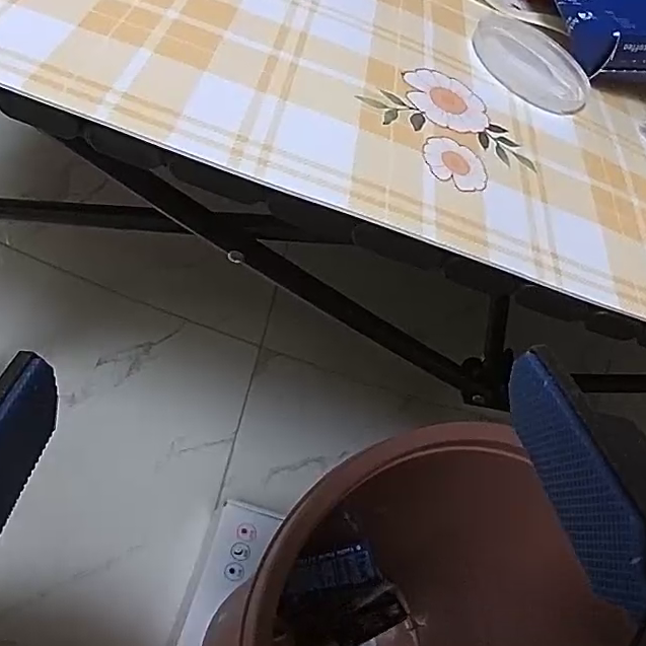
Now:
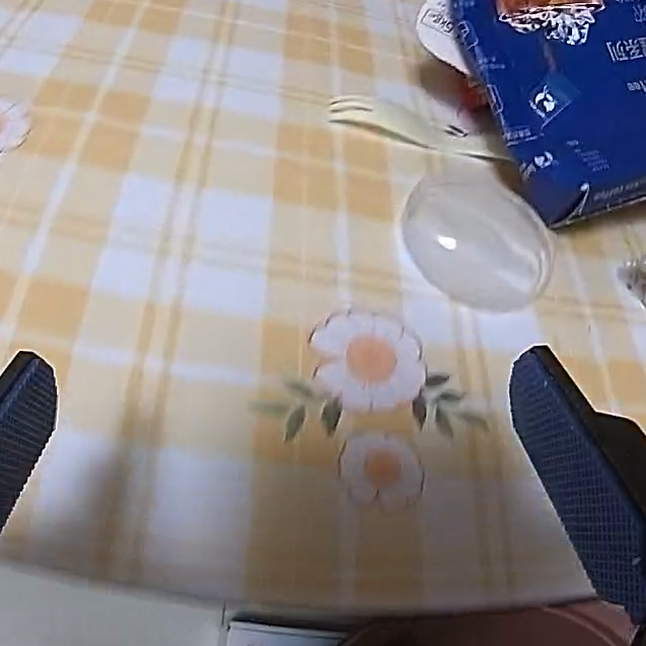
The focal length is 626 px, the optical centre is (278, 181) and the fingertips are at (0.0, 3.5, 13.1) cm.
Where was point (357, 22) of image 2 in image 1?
out of view
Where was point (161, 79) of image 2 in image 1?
out of view
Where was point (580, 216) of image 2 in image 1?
[611, 69]
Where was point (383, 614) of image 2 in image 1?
[443, 273]
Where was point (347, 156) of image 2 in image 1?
out of view
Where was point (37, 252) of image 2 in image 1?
out of view
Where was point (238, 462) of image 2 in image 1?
[347, 125]
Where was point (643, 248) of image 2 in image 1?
out of view
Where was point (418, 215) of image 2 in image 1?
[486, 37]
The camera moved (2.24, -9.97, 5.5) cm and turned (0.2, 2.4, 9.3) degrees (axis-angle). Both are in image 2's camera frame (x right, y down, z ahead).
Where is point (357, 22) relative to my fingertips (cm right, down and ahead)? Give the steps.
Match in image 1: out of view, so can't triangulate
Depth by eye ~ 36.1 cm
Right of the camera ~ 4.7 cm
Down from the camera ~ -9.4 cm
From the fingertips = (right, down, depth) - fingertips = (4.7, -9.4, 36.1) - (0.0, 3.5, 13.1) = (4.7, -12.9, 23.0) cm
Between the fingers? no
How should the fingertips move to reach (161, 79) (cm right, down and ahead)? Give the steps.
Match in image 1: out of view, so can't triangulate
Depth by eye ~ 27.8 cm
Right of the camera = (x - centre x) * depth / focal length = (161 - 278) * 27.8 / 626 = -5.2 cm
Down from the camera = (y - centre y) * depth / focal length = (79 - 181) * 27.8 / 626 = -4.5 cm
From the fingertips = (right, down, depth) - fingertips = (-5.2, -4.5, 27.8) - (0.0, 3.5, 13.1) = (-5.2, -8.0, 14.7) cm
Between the fingers? no
